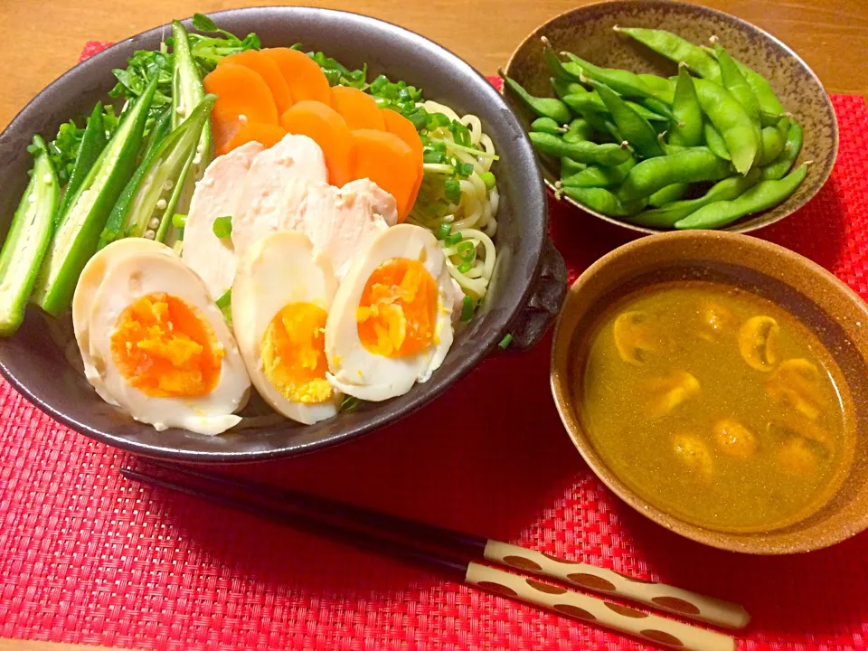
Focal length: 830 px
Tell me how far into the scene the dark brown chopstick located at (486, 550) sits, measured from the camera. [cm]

About 27 cm

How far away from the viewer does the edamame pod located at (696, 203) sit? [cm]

About 32 cm

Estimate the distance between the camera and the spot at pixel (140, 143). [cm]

About 28 cm

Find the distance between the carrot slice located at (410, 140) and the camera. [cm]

About 29 cm

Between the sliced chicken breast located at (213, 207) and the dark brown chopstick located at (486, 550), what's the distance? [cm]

About 14 cm

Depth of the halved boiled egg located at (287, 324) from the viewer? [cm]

About 25 cm

